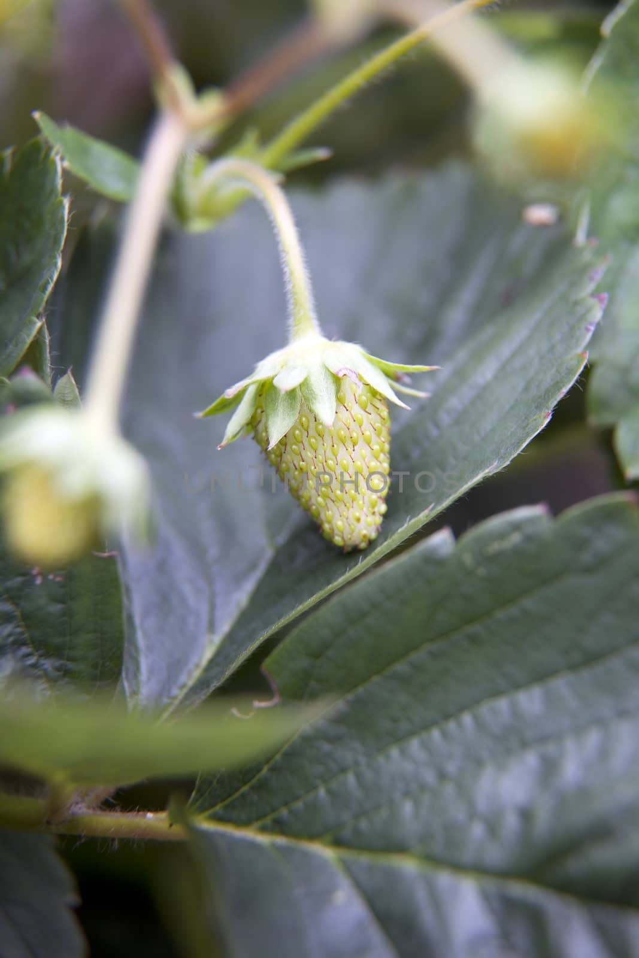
Q1. depth of the strawberry calyx at (x=308, y=384)
Report lengths in metres. Leave out the unit.
A1. 0.130

Q2. Which is farther from the spot the photo was taken from, the dark green leaf at (x=372, y=300) or the green strawberry at (x=324, y=429)?
A2. dark green leaf

Q3. What's the z-distance of the spot at (x=498, y=267) from the camera? Report lengths in metres. Leave out the unit.
A3. 0.167

